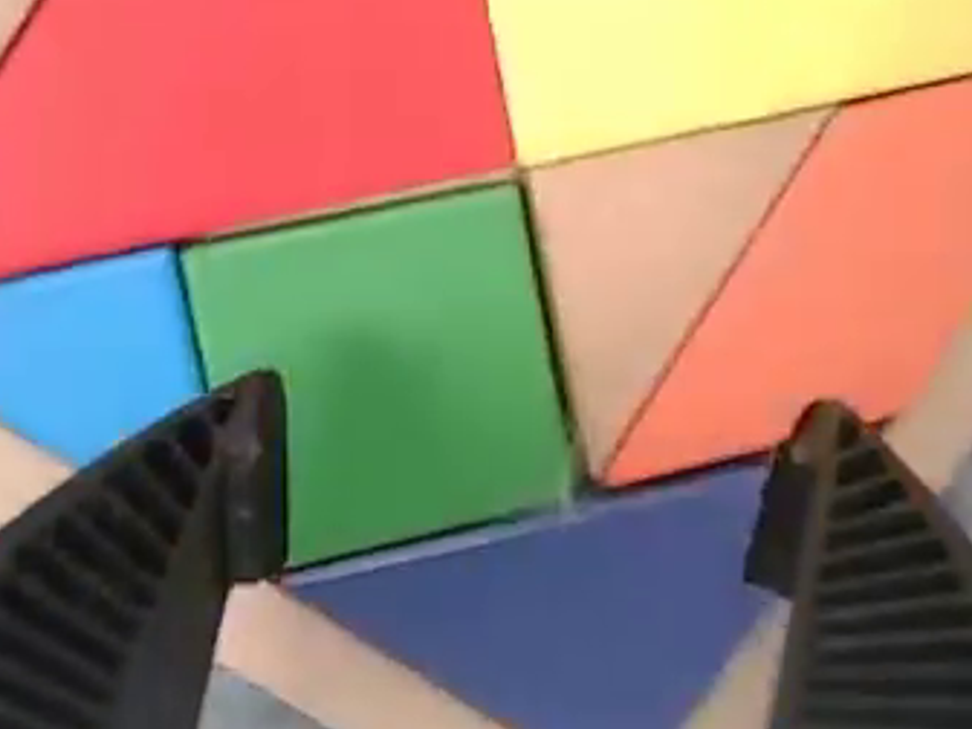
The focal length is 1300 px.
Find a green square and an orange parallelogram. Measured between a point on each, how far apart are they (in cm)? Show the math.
Green square: pixel (380, 351), depth ~ 14.0 cm
Orange parallelogram: pixel (901, 241), depth ~ 14.3 cm
Difference in the image plane ~ 5.8 cm
Depth difference = 14.3 - 14.0 = 0.3 cm
Total distance = sqrt(difference in the image plane**2 + depth difference**2) = sqrt(5.8**2 + 0.3**2) = 5.8 cm
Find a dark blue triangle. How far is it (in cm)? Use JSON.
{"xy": [585, 629], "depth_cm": 14.5}
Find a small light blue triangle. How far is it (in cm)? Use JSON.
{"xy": [50, 351], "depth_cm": 13.8}
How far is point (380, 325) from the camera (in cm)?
14.0
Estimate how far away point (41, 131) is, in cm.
13.6
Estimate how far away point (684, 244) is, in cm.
14.1
